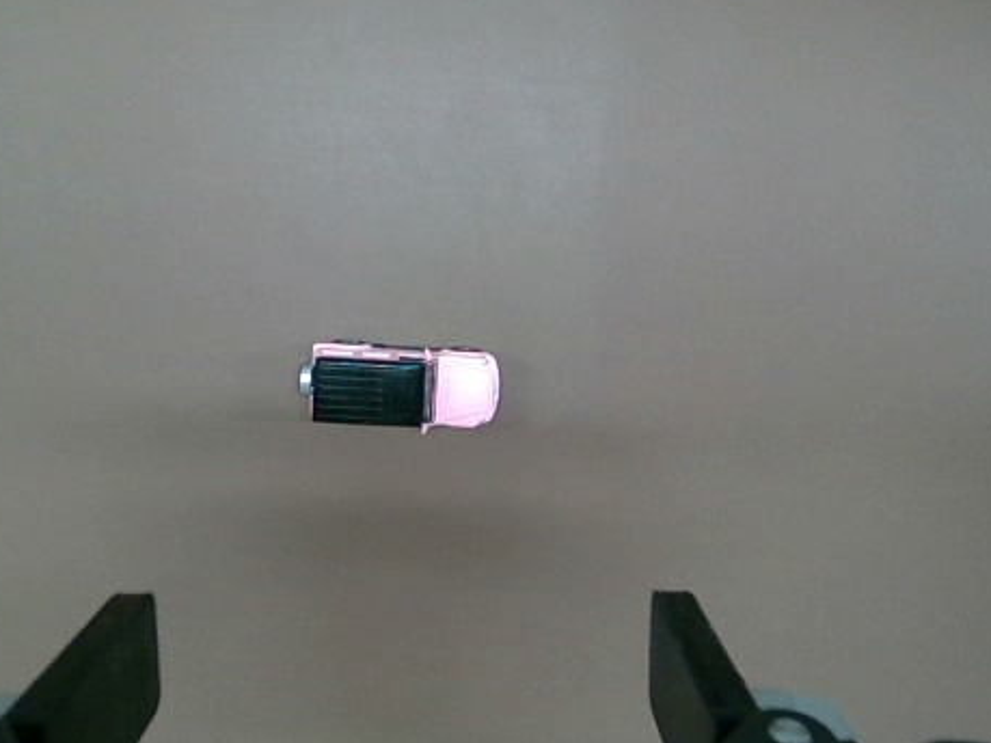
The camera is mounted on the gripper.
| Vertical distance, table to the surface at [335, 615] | 0 cm. |
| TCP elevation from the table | 42 cm. |
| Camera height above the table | 58 cm. |
